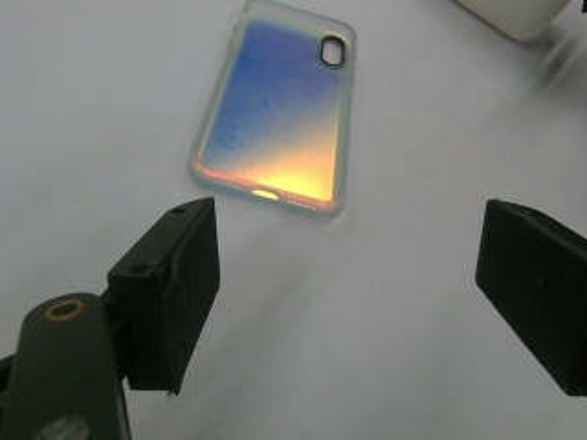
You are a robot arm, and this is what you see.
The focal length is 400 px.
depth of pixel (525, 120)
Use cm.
Approx. 27.5 centimeters.
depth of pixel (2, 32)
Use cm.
Approx. 20.4 centimeters.
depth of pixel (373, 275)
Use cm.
Approx. 18.2 centimeters.
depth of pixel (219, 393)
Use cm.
Approx. 14.2 centimeters.
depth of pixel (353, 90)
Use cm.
Approx. 24.6 centimeters.
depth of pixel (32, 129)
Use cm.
Approx. 17.9 centimeters.
